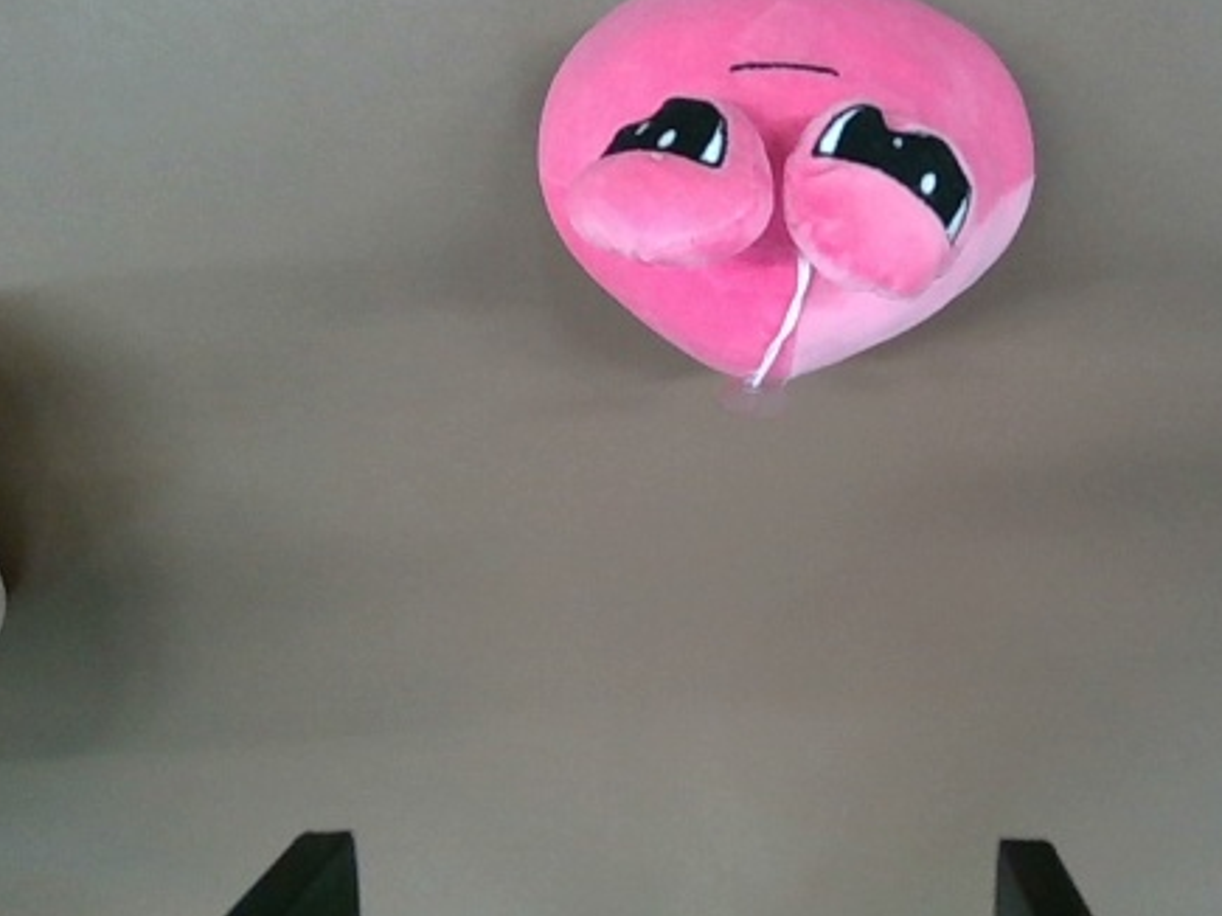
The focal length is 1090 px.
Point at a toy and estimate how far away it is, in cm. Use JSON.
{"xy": [787, 155], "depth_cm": 33.0}
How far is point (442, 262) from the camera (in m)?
0.50
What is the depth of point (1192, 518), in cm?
53.7
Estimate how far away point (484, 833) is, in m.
0.61
